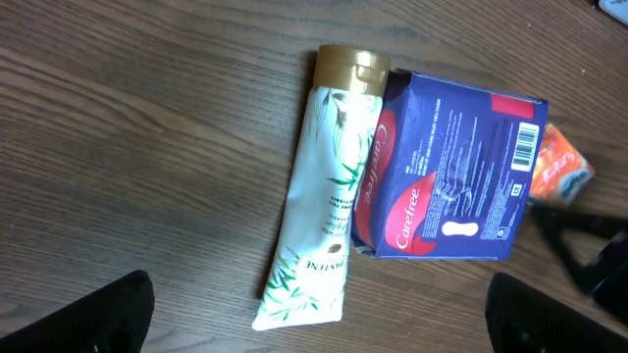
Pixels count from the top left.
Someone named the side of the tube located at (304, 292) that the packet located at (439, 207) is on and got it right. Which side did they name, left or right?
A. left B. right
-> B
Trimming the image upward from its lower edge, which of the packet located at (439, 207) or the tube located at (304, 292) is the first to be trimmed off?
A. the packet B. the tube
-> B
